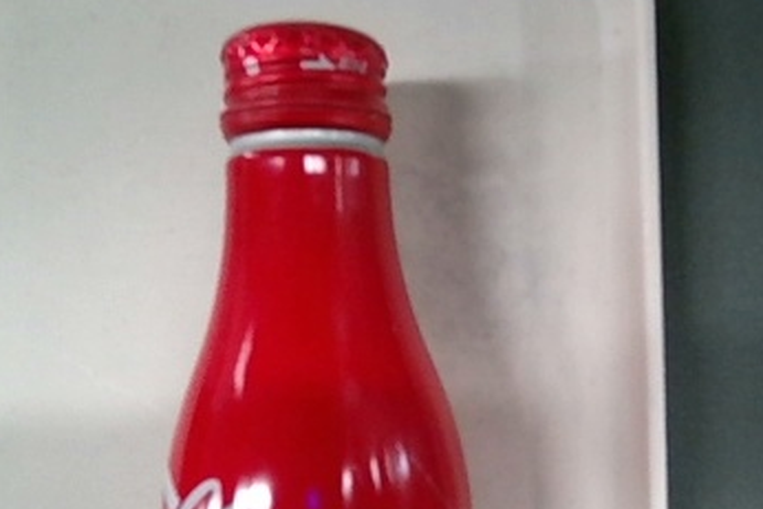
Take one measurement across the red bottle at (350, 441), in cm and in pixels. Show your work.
Real size ≈ 4.7 cm
Edge pixels: (173, 446), (459, 439)
Apparent size = √((459 - 173)² + (446 - 439)²) = 286 px
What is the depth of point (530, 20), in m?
0.168
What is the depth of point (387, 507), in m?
0.130
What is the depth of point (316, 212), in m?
0.133
